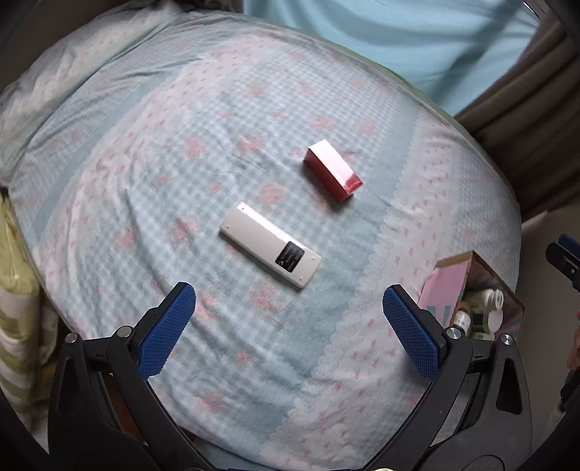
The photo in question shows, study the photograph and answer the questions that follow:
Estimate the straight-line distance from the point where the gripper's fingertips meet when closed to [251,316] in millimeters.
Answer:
208

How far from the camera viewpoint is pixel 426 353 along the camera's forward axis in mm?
65

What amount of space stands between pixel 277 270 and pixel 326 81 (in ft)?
1.544

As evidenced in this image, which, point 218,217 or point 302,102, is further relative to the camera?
point 302,102

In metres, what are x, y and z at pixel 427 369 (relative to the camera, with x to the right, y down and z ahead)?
(0.054, 0.058, 0.061)

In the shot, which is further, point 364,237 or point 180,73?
point 180,73

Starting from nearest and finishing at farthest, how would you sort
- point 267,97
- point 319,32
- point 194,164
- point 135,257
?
1. point 135,257
2. point 194,164
3. point 267,97
4. point 319,32

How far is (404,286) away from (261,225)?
277mm

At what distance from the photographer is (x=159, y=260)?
0.972 feet

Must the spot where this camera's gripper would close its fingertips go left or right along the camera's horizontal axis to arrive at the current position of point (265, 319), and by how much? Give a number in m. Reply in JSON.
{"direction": "left", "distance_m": 0.036}

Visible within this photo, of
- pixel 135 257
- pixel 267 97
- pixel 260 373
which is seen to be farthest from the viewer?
pixel 267 97

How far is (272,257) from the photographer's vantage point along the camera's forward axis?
0.320m

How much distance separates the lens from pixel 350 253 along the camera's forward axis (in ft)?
1.185

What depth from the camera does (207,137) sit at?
1.252 ft

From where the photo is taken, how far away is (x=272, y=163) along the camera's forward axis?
1.265 ft

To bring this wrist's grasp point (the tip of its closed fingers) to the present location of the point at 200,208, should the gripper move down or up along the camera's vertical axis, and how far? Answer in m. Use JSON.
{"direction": "up", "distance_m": 0.056}

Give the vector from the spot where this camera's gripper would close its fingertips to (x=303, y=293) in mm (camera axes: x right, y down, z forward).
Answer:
(20, 75, 197)

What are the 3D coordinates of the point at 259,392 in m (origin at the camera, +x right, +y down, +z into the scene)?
(-0.046, 0.255, 0.260)

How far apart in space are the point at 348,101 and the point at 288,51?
248 millimetres

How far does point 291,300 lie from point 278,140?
283 millimetres

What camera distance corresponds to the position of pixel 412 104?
20.32 inches

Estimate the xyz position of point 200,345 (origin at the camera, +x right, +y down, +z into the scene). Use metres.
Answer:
(-0.131, 0.181, 0.272)

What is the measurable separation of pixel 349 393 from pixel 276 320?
0.602ft

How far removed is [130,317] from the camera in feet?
0.849

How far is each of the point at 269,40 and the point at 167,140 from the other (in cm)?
45.7

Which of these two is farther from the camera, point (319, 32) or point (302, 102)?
point (319, 32)

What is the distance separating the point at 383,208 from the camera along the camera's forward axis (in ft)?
1.310
